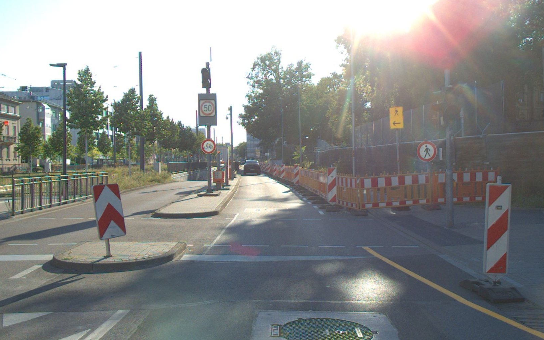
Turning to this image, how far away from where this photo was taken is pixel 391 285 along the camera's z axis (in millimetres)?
6939

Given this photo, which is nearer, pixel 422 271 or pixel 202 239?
pixel 422 271

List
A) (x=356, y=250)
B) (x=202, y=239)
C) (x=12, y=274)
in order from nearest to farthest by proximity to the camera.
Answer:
(x=12, y=274) < (x=356, y=250) < (x=202, y=239)

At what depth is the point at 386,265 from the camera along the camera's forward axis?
8.12 meters

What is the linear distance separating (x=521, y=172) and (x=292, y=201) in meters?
8.25

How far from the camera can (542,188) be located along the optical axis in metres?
16.0

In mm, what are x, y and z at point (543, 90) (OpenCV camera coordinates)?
(19031, -5330, 37260)

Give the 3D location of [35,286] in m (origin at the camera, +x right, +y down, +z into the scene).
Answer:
(-2.93, 1.38, 6.80)

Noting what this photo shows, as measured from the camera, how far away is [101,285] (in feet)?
22.1

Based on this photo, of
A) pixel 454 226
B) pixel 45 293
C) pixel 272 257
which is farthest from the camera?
pixel 454 226

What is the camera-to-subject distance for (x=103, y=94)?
87.9 ft

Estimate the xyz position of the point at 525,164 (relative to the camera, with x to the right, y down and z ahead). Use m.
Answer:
(7.71, -0.16, 16.25)

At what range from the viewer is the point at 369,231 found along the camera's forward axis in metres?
12.1

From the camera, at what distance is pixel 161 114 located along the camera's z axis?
46890 mm

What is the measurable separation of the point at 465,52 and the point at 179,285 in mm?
34871

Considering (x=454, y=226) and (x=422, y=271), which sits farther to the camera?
(x=454, y=226)

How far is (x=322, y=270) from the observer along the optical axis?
777 cm

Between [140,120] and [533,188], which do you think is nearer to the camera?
[533,188]

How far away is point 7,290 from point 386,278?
4679 mm

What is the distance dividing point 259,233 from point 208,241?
5.07 feet

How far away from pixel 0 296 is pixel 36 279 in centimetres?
95

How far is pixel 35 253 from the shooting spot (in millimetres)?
9194

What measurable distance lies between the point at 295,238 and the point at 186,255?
2.81 meters
